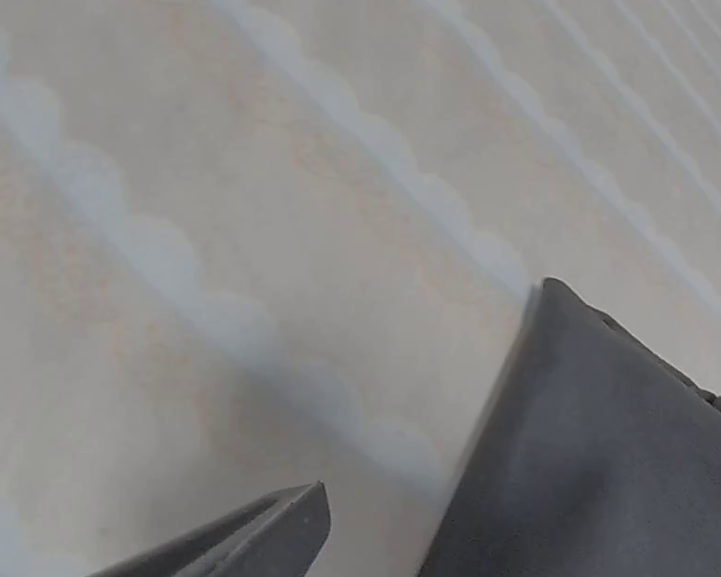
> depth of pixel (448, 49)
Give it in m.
0.188
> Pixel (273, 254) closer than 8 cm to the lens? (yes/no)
no
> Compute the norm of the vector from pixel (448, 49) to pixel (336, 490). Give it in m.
0.168
